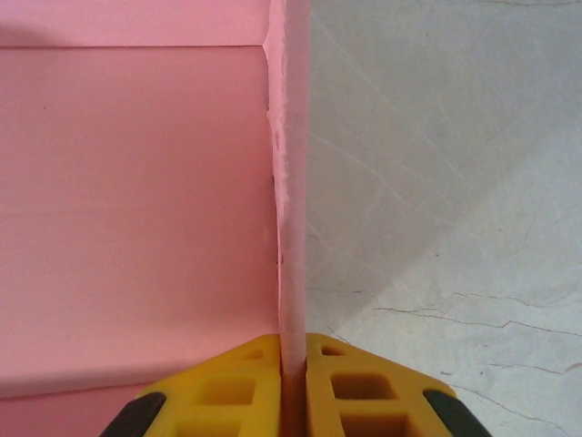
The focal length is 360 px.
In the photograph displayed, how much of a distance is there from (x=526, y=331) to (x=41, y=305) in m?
0.162

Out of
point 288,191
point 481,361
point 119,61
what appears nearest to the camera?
point 288,191

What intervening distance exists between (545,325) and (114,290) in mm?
149

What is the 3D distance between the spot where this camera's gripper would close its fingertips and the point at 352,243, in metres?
0.039

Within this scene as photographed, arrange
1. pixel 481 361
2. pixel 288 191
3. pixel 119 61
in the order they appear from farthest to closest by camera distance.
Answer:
pixel 481 361 → pixel 119 61 → pixel 288 191

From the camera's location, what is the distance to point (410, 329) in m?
0.122

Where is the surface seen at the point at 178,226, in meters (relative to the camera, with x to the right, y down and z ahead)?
(-0.032, 0.002, 0.106)

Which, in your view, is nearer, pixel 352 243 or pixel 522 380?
pixel 352 243

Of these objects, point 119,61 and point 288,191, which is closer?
point 288,191

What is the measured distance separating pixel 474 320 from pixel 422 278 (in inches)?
1.05

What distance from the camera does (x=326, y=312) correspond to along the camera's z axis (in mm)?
116

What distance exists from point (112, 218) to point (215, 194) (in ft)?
0.100

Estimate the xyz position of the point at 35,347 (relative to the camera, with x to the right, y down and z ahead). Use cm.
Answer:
(-7.7, 3.9, 10.9)

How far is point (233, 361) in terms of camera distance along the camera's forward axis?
7.5 cm

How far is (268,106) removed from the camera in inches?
3.95

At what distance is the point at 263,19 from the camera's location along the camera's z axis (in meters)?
0.095

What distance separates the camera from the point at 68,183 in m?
0.100

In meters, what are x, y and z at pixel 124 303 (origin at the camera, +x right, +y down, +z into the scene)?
(-0.050, 0.026, 0.109)

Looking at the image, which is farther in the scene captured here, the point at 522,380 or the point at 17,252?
the point at 522,380

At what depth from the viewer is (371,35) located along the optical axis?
0.100 meters

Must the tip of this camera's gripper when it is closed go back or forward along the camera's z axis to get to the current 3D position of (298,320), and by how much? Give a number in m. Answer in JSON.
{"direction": "back", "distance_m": 0.018}

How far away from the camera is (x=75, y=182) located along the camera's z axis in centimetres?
10.0

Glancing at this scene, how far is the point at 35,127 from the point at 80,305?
0.053 m

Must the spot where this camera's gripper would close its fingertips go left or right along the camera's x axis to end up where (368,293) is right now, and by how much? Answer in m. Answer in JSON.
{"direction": "right", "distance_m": 0.025}

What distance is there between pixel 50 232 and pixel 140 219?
0.026 meters

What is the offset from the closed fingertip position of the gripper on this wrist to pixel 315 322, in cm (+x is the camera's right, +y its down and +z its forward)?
(0.8, -0.1, 2.4)

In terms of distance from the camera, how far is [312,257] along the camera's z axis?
112mm
